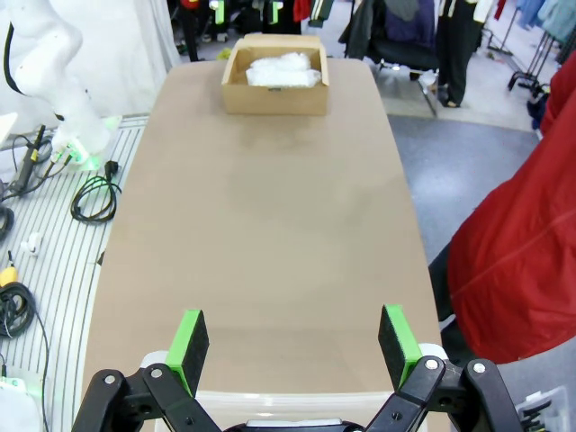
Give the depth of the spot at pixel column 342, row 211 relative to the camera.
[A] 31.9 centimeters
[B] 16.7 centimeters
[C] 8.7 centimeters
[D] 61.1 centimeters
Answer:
D
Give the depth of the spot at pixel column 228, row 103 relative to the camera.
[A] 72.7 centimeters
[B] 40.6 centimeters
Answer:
A
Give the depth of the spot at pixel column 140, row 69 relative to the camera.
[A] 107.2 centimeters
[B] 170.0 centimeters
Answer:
B
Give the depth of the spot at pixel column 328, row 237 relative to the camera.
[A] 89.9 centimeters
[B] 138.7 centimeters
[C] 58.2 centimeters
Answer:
C
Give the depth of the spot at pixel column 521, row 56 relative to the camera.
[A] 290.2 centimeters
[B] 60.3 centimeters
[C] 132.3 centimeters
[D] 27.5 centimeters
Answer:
A
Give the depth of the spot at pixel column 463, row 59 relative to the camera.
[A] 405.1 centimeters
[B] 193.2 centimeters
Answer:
B
